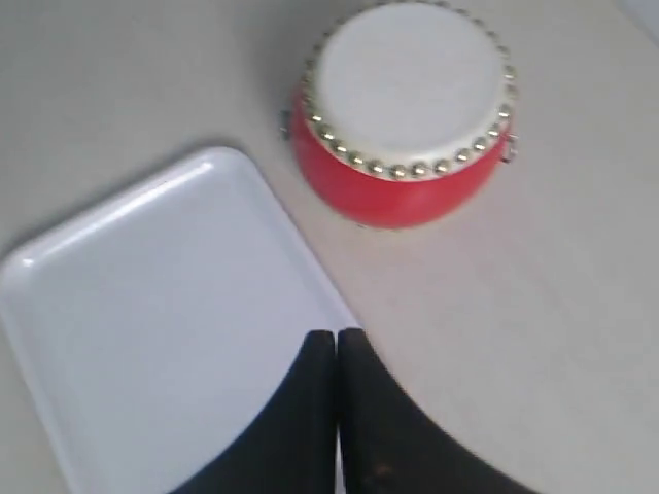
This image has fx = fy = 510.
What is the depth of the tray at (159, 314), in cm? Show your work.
Physical size ≈ 20.2 cm
Edges: (35, 402), (308, 250)
Apparent size = √((308 − 35)² + (402 − 250)²) = 312 px
Distance = focal length × physical size ÷ apparent size = 510 × 20.2 ÷ 312 = 33.0 cm
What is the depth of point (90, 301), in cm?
35.2
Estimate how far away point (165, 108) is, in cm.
40.3
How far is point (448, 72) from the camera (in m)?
0.279
